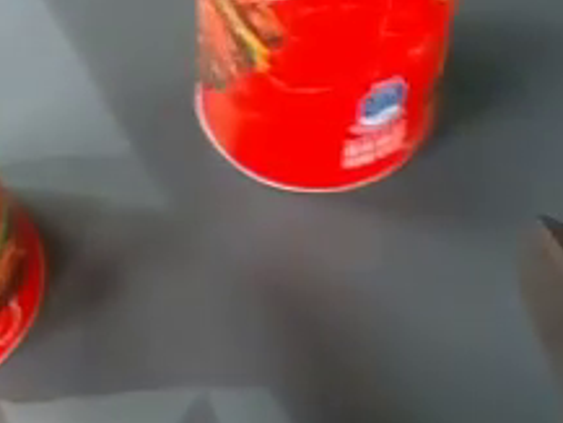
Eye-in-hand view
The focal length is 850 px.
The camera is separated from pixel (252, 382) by 0.223 m.
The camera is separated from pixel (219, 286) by 0.235 m.
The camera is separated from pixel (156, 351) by 0.225 m.
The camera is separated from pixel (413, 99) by 0.225 m.
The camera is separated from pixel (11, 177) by 0.247 m.
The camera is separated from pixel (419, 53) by 0.204 m.
